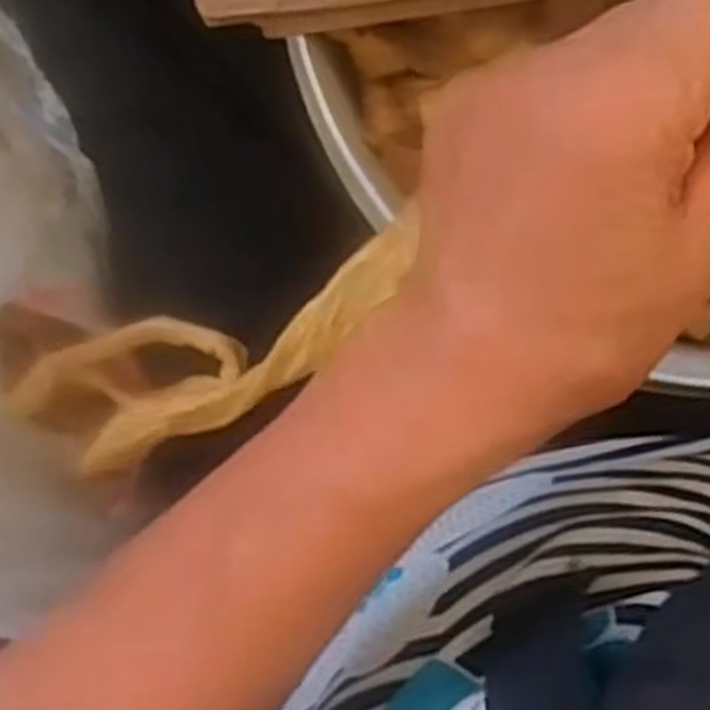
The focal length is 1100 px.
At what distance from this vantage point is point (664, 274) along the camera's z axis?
0.790 ft

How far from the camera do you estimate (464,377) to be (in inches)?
9.92

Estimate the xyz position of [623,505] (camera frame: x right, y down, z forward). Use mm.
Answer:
(79, 44, 319)

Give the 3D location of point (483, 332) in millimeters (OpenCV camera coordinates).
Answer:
(30, -5, 250)

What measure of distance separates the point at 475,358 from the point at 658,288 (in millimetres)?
44

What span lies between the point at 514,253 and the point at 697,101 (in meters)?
0.052

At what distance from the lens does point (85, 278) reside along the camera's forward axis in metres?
0.417

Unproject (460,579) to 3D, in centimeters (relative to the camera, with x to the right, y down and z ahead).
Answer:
(3.2, 6.7, 33.1)

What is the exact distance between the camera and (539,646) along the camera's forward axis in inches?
10.62

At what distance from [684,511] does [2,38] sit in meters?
0.284

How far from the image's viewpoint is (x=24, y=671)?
27.8cm

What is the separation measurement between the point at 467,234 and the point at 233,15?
14.2 centimetres

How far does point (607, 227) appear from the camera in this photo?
23.6cm

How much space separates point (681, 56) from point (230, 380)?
21.9 centimetres

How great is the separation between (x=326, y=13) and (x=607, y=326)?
0.165 metres

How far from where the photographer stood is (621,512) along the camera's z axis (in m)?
0.316

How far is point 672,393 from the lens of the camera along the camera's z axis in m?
0.374

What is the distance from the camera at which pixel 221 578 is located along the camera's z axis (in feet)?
0.853
